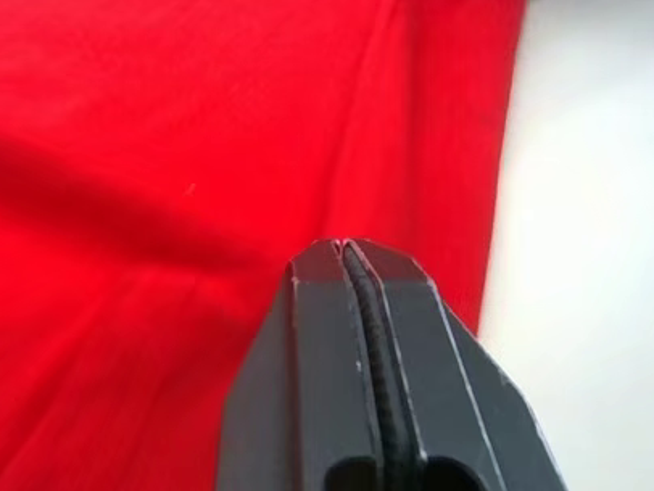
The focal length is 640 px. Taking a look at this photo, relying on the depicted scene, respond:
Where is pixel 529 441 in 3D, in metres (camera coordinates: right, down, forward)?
(0.019, 0.018, 0.062)

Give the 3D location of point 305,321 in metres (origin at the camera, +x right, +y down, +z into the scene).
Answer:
(-0.002, 0.008, 0.069)

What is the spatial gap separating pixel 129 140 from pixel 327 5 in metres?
0.087

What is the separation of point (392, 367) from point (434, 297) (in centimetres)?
1.2

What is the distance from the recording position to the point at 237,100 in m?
0.175

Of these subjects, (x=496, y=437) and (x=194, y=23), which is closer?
(x=496, y=437)

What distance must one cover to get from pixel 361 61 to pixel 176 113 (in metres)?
0.057

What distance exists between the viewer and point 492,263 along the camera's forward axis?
142mm

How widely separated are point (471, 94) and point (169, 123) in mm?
82

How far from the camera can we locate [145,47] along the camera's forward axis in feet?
0.626

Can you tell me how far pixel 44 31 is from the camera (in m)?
0.197

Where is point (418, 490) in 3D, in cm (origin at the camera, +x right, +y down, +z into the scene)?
(0.8, 2.2, 6.0)

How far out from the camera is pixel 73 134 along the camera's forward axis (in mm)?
161

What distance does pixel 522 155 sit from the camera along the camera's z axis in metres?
0.159

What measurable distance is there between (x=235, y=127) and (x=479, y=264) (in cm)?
7.2

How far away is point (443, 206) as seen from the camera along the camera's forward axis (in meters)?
0.147

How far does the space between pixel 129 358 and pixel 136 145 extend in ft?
0.212

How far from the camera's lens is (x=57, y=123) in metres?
0.164

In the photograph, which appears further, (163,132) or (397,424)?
(163,132)

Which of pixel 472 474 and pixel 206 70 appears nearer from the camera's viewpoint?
pixel 472 474

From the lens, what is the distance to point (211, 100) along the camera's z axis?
175 millimetres
